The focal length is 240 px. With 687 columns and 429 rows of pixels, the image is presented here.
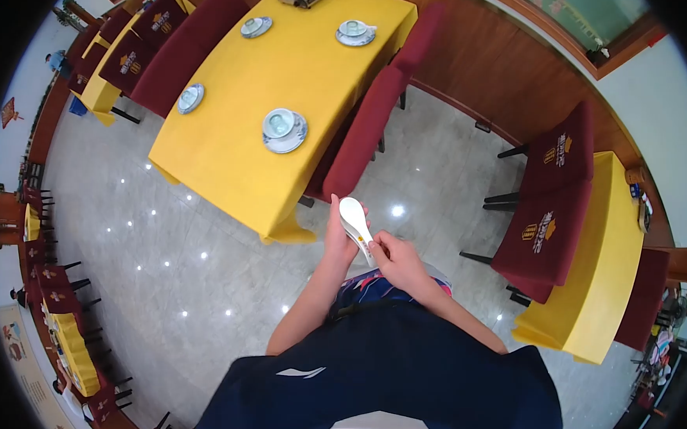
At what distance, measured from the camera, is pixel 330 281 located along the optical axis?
0.438 metres

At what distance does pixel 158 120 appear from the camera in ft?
5.419

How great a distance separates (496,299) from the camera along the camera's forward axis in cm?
141.8

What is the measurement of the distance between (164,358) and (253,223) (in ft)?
6.763

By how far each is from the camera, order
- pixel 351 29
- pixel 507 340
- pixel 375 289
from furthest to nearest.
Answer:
pixel 507 340, pixel 351 29, pixel 375 289

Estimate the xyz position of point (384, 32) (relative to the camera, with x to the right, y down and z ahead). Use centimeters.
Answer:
(16.6, -79.5, 81.3)

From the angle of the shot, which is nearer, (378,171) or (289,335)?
(289,335)

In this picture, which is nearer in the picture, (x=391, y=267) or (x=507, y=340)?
(x=391, y=267)

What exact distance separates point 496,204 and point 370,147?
1.349 meters

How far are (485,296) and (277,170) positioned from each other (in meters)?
1.575

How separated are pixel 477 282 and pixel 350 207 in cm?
144.8

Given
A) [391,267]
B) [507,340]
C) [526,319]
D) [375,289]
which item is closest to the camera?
[391,267]

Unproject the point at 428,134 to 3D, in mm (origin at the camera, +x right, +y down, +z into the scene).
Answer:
(579, -553, 1512)

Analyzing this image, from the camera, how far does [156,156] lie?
87.5 centimetres

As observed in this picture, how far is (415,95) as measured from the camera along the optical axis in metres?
1.553

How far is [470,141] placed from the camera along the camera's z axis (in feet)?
4.875

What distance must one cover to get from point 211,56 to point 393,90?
0.954 metres

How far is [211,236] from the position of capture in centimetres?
157.8

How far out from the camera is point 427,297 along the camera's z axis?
0.377m

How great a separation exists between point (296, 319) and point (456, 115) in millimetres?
1675

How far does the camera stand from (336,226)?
460 mm

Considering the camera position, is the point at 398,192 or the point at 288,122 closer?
the point at 288,122

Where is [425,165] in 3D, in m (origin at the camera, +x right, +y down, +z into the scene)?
(0.551, -0.333, 1.531)
